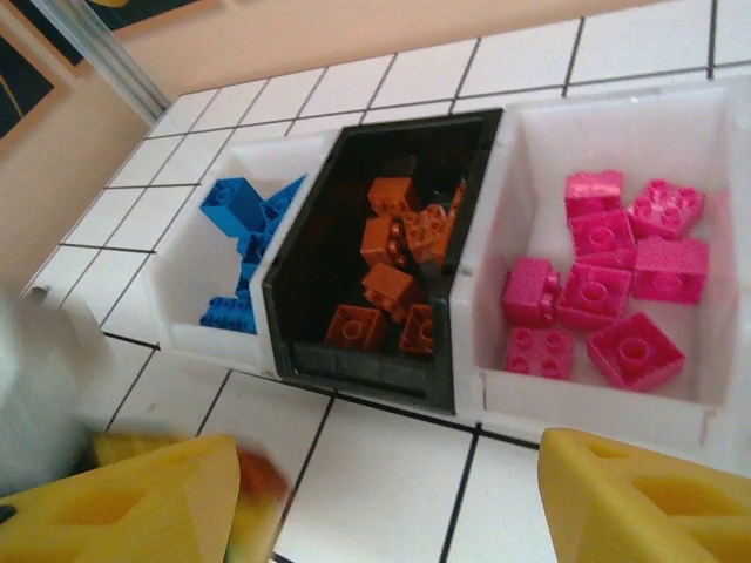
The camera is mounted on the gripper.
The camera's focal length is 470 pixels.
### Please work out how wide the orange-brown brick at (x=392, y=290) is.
1.4 inches

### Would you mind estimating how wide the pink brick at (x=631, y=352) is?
1.4 inches

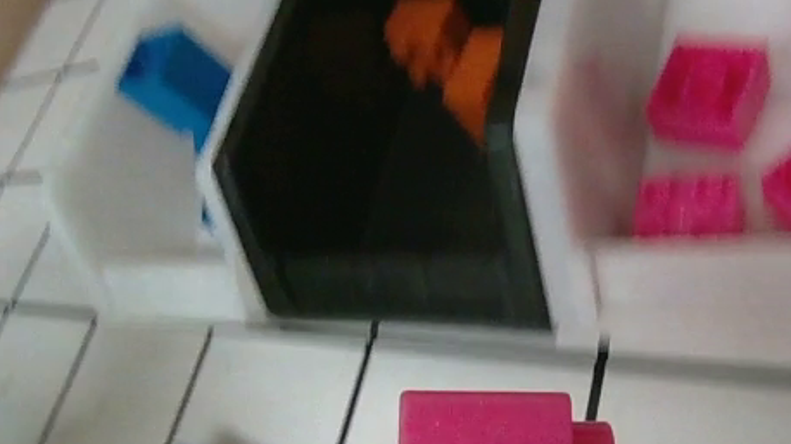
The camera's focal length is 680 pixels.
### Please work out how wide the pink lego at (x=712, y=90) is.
1.4 inches

